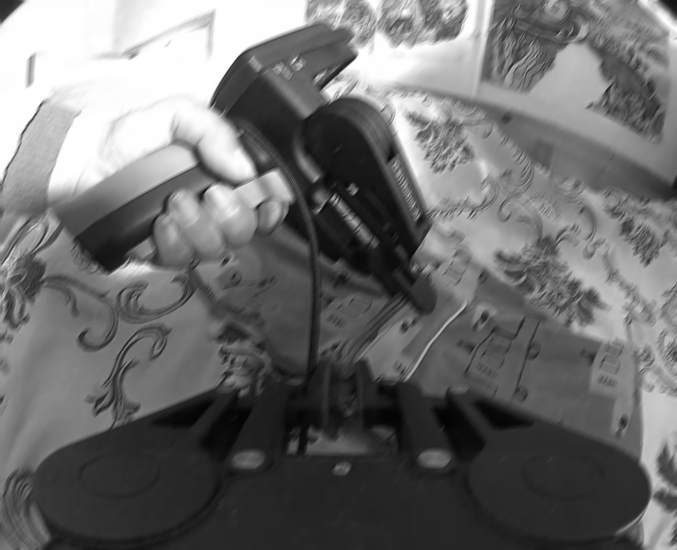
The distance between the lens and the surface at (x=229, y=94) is 0.131m.
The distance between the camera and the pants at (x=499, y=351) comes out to 0.208m.
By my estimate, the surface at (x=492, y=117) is 0.613m from the camera.
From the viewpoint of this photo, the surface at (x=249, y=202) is 0.152m away.
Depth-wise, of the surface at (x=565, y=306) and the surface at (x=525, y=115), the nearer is the surface at (x=565, y=306).
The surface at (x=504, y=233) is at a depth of 0.409m.
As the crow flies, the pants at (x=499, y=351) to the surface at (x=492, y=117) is 0.661m.
